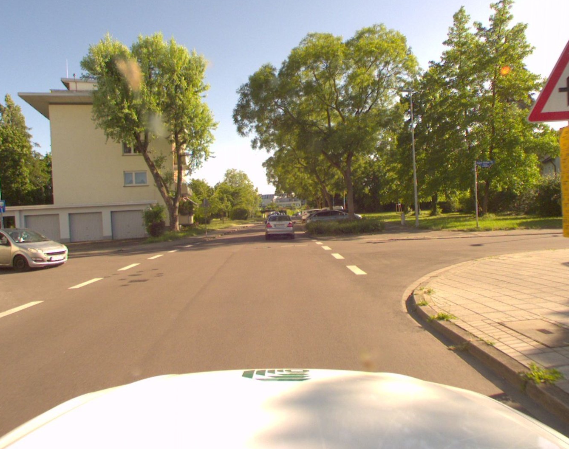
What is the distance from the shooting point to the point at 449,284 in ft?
26.1

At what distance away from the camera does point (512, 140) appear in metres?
27.7

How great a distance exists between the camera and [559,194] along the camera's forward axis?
24109 millimetres

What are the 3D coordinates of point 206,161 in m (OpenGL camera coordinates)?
(-6.86, 5.41, -35.48)

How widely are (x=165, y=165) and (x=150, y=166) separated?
4539mm

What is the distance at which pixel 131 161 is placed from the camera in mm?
36319

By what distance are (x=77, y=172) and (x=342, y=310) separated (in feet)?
115

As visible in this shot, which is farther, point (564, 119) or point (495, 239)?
point (495, 239)

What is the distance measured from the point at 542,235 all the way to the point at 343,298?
14.0 meters

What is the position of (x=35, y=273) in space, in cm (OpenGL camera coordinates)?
(-811, -156, -1317)

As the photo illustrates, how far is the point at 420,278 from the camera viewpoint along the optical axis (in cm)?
920

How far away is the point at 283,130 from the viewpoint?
28.9m

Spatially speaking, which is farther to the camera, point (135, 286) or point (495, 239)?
point (495, 239)

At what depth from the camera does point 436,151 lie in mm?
34723

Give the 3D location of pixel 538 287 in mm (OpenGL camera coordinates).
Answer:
(4076, -1003, -6821)

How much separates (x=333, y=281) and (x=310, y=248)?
7.58 metres

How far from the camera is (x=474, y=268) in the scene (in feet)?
31.7

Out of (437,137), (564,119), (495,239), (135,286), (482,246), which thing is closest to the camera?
(564,119)

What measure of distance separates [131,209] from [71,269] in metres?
17.9

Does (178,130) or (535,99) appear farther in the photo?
(178,130)

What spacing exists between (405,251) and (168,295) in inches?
344

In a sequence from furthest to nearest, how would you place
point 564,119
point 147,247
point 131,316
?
point 147,247
point 131,316
point 564,119

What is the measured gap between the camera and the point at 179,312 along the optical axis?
6584 mm
